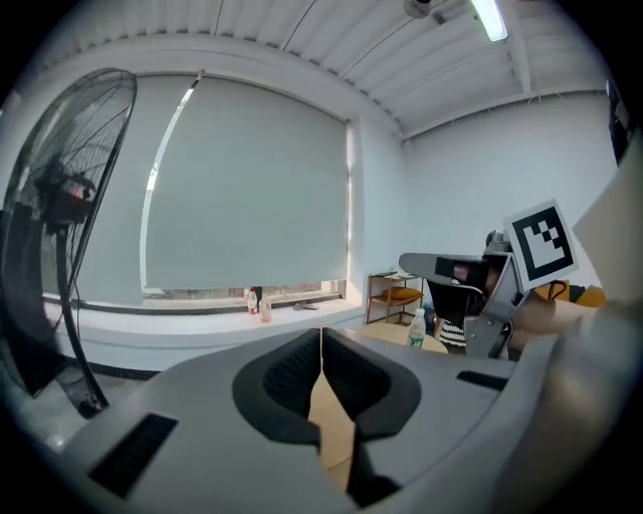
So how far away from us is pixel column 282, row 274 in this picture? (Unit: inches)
51.1 in, roughly.
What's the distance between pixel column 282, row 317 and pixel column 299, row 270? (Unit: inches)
They're about 17.4 in apart.
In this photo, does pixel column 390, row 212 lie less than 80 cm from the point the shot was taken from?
No.
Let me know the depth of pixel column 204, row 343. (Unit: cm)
I'd say 78.3 cm.
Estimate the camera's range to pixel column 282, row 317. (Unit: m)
Pixel column 282, row 317 sits about 1.186 m away.
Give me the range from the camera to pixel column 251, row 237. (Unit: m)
Its depth is about 1.154 m.
